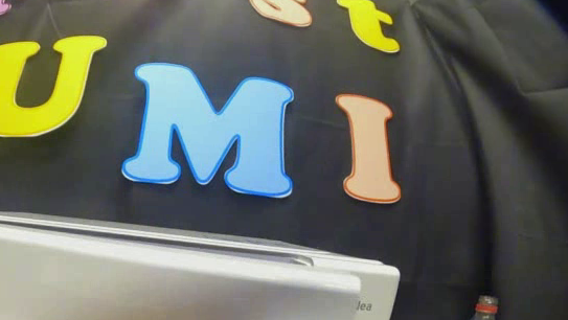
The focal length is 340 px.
The surface at x=299, y=107 farther than the surface at x=357, y=271 by in cm?
55.6

Looking at this photo, what's the depth of the surface at x=273, y=195 in cm?
66.5

Measure how far the surface at x=273, y=195 and the surface at x=357, y=271 are from each other. Use cm.
46.1

Is the surface at x=23, y=23 located more distant from the camera compared to the surface at x=20, y=117? Yes or no?
yes

The surface at x=286, y=65 and the surface at x=144, y=77: which is further from the camera?
surface at x=286, y=65

